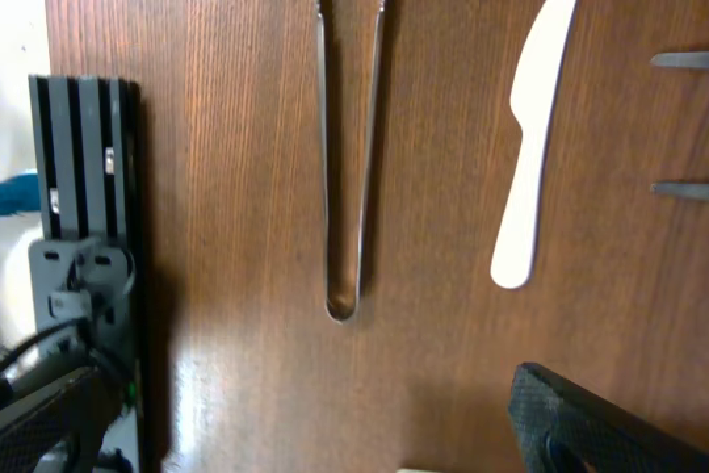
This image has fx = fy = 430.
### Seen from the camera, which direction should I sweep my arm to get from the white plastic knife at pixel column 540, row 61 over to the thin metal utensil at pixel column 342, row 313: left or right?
left

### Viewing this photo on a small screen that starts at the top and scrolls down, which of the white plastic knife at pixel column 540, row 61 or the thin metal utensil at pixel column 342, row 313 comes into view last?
the thin metal utensil

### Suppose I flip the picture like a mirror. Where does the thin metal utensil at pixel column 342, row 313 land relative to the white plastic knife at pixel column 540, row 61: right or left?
right

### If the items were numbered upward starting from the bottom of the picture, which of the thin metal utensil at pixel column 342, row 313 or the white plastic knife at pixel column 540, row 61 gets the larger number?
the white plastic knife

